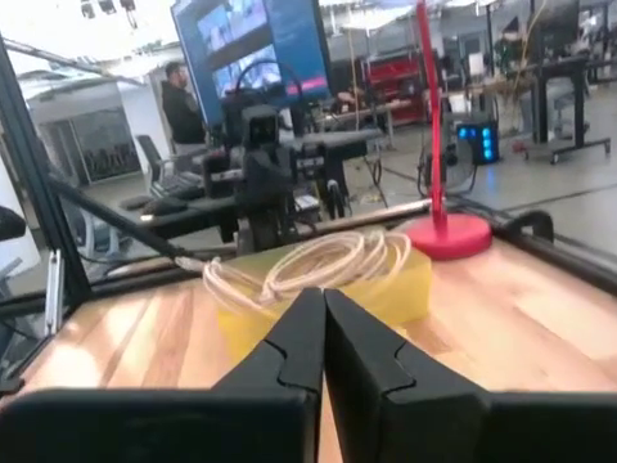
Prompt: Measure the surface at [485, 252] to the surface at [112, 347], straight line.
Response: 549 millimeters

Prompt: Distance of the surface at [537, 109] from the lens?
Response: 4756 millimeters

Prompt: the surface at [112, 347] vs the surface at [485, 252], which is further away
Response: the surface at [485, 252]

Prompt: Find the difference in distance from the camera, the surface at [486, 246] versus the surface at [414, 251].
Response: 117 millimeters

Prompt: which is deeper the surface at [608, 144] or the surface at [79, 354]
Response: the surface at [608, 144]

